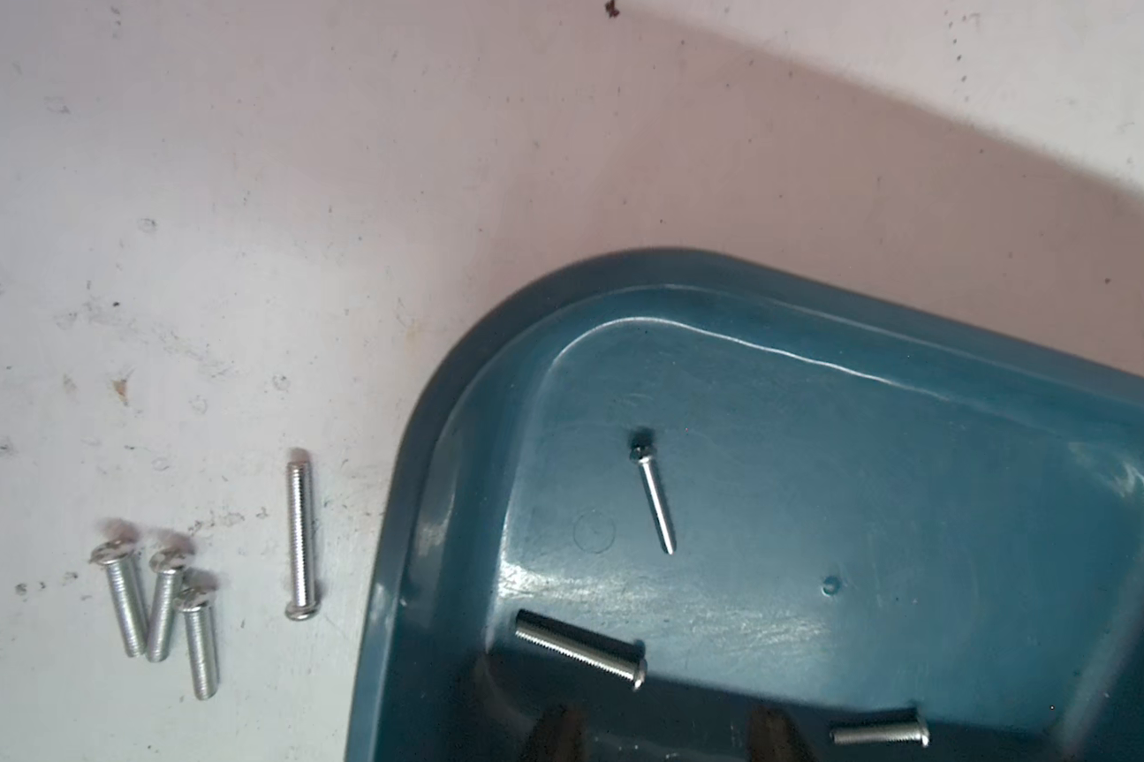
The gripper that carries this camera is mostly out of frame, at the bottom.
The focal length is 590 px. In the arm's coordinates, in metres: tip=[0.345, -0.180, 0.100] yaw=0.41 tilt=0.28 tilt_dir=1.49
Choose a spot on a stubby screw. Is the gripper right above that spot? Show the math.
Stubby screw: at (582, 654)
Going straight down, the gripper lands at: (623, 515)
Gap right in the picture ≈ -0.014 m
Gap up in the picture ≈ -0.044 m
Picture right, in the arm's axes = (cos(yaw), sin(yaw)) = (cos(0.41), sin(0.41)) = (0.917, 0.399)
Picture up, in the arm's axes = (-sin(yaw), cos(yaw)) = (-0.399, 0.917)
Move = gap right × picture right + gap up × picture up = -0.014 × (0.917, 0.399) + (-0.044) × (-0.399, 0.917) = (0.005, -0.046) m
Target = tip + move = (0.345, -0.180) + (0.005, -0.046) = (0.350, -0.226) m
Distance to move = √(0.005² + (-0.046)²) = 0.046 m
Lined up (within 0.02 m)? 0.046 ≥ 0.02, so no
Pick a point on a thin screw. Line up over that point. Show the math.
Thin screw: at (655, 500)
Going straight down, the gripper lands at: (623, 515)
Gap right in the picture ≈ 0.010 m
Gap up in the picture ≈ 0.005 m
Picture right, in the arm's axes = (cos(yaw), sin(yaw)) = (cos(0.41), sin(0.41)) = (0.917, 0.399)
Picture up, in the arm's axes = (-sin(yaw), cos(yaw)) = (-0.399, 0.917)
Move = gap right × picture right + gap up × picture up = 0.010 × (0.917, 0.399) + 0.005 × (-0.399, 0.917) = (0.007, 0.009) m
Target = tip + move = (0.345, -0.180) + (0.007, 0.009) = (0.352, -0.171) m
Distance to move = √(0.007² + 0.009²) = 0.011 m
Lined up before the move (within 0.02 m)? 0.011 < 0.02, so yes
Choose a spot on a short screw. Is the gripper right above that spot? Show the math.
Short screw: at (881, 734)
Going straight down, the gripper lands at: (623, 515)
Gap right in the picture ≈ 0.088 m
Gap up in the picture ≈ -0.079 m
Picture right, in the arm's axes = (cos(yaw), sin(yaw)) = (cos(0.41), sin(0.41)) = (0.917, 0.399)
Picture up, in the arm's axes = (-sin(yaw), cos(yaw)) = (-0.399, 0.917)
Move = gap right × picture right + gap up × picture up = 0.088 × (0.917, 0.399) + (-0.079) × (-0.399, 0.917) = (0.112, -0.037) m
Target = tip + move = (0.345, -0.180) + (0.112, -0.037) = (0.457, -0.217) m
Distance to move = √(0.112² + (-0.037)²) = 0.118 m
Lined up (within 0.02 m)? 0.118 ≥ 0.02, so no
